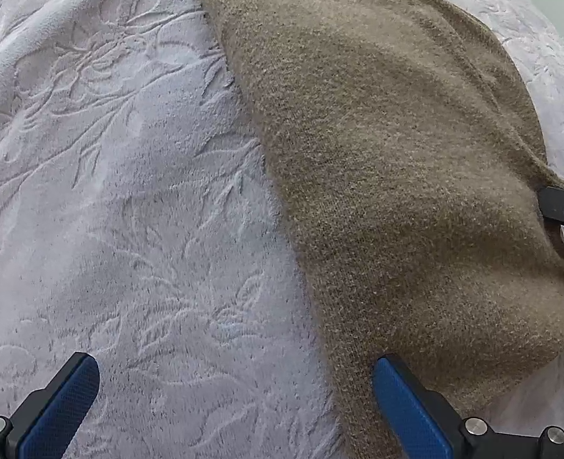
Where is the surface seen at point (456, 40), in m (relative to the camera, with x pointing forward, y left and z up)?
(0.176, -0.124, 0.130)

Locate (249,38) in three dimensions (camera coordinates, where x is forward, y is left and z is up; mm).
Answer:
(145, 13, 95)

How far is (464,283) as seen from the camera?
11.9 cm

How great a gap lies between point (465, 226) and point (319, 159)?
0.065 metres

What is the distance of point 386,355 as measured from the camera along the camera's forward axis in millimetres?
106

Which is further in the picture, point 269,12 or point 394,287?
point 269,12

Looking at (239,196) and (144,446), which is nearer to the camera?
(144,446)

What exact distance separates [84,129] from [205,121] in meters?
0.064

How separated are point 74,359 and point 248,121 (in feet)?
0.429

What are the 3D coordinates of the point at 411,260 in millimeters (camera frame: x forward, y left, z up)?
(116, -48, -10)

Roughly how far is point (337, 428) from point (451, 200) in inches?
4.07

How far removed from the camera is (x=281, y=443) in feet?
0.374

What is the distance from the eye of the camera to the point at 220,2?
0.156 meters

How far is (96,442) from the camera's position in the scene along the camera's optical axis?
0.325 feet

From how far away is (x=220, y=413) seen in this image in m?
0.113

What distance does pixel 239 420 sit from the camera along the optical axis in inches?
4.48

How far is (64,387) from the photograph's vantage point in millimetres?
73

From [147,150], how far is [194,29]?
86mm

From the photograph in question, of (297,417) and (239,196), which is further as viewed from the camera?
(239,196)

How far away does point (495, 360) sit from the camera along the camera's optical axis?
113 mm
